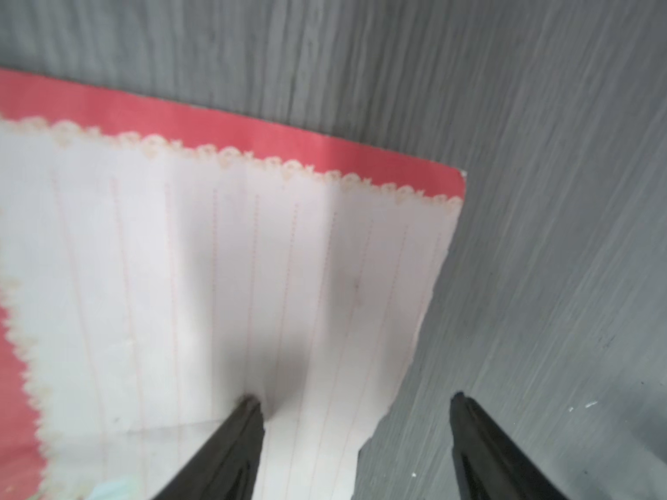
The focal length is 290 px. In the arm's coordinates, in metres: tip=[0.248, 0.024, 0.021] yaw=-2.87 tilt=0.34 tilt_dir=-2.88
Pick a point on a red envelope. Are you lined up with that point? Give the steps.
Red envelope: pixel (243, 130)
Going straight down, the gripper lands at: (346, 398)
Error right in the picture ≈ -0.020 m
Error up in the picture ≈ 0.082 m
Picture right, in the arm's axes = (cos(yaw), sin(yaw)) = (cos(-2.87), sin(-2.87)) = (-0.963, -0.268)
Picture up, in the arm's axes = (-sin(yaw), cos(yaw)) = (0.268, -0.963)
Move = error right × picture right + error up × picture up = -0.020 × (-0.963, -0.268) + 0.082 × (0.268, -0.963) = (0.041, -0.074) m
Goal = tip + move = (0.248, 0.024) + (0.041, -0.074) = (0.289, -0.050) m
Length of the move = √(0.041² + (-0.074)²) = 0.085 m
Lined up (within 0.02 m)? 0.085 ≥ 0.02, so no
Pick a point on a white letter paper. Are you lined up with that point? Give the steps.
White letter paper: pixel (198, 270)
Going straight down, the gripper lands at: (346, 398)
Error right in the picture ≈ -0.035 m
Error up in the picture ≈ 0.054 m
Picture right, in the arm's axes = (cos(yaw), sin(yaw)) = (cos(-2.87), sin(-2.87)) = (-0.963, -0.268)
Picture up, in the arm's axes = (-sin(yaw), cos(yaw)) = (0.268, -0.963)
Move = error right × picture right + error up × picture up = -0.035 × (-0.963, -0.268) + 0.054 × (0.268, -0.963) = (0.048, -0.043) m
Goal = tip + move = (0.248, 0.024) + (0.048, -0.043) = (0.296, -0.019) m
Length of the move = √(0.048² + (-0.043)²) = 0.064 m
Lined up (within 0.02 m)? 0.064 ≥ 0.02, so no
